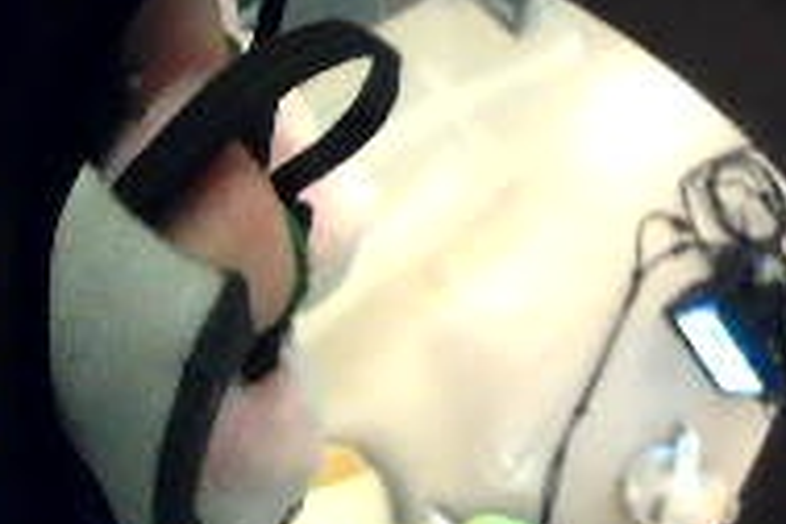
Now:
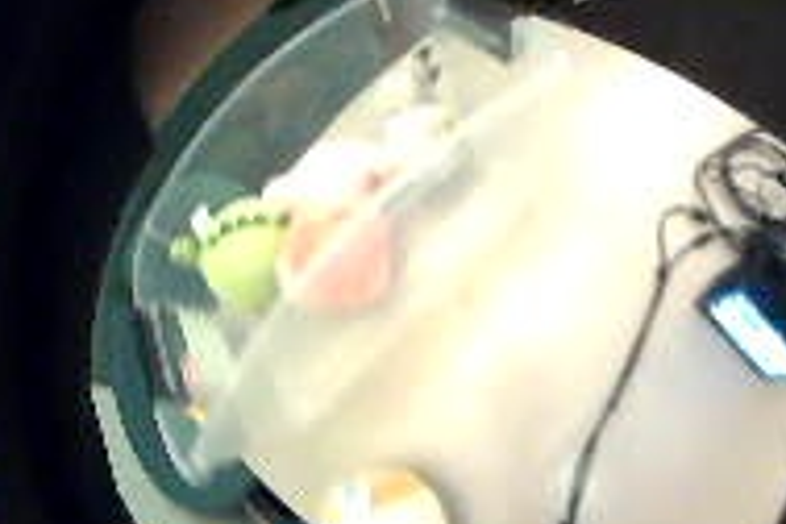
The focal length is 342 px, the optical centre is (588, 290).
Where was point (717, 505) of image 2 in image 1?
[662, 510]
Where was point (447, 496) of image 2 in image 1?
[391, 480]
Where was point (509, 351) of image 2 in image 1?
[471, 333]
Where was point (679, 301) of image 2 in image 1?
[650, 306]
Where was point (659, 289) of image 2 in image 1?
[632, 291]
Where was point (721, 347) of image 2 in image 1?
[684, 357]
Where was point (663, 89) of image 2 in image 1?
[664, 91]
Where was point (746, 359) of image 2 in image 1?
[706, 372]
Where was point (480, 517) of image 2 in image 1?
[425, 501]
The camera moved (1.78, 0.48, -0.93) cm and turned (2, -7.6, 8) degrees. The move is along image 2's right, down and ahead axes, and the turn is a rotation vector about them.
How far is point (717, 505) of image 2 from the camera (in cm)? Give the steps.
In image 1: (662, 510)
Lens distortion: too large to triangulate
Depth ≈ 32.1 cm
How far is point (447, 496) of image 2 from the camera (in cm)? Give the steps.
In image 1: (391, 480)
Lens distortion: too large to triangulate
Depth ≈ 30.8 cm
